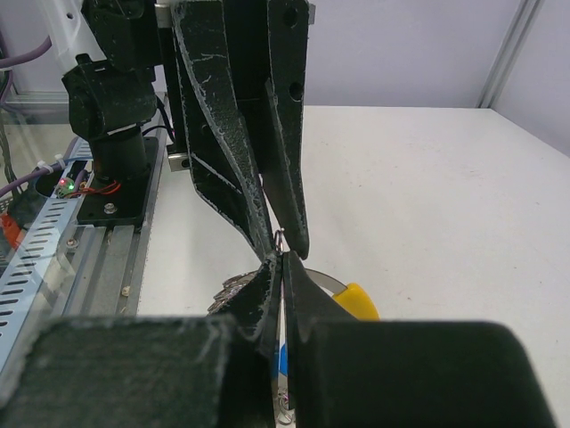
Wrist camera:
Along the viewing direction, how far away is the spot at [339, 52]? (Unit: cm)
70.3 cm
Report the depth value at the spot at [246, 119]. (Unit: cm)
18.0 cm
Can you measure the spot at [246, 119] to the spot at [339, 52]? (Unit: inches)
24.0 in
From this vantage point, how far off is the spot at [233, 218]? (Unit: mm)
187 mm
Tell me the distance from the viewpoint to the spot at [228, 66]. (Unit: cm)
15.2 cm
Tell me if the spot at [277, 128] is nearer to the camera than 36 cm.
Yes
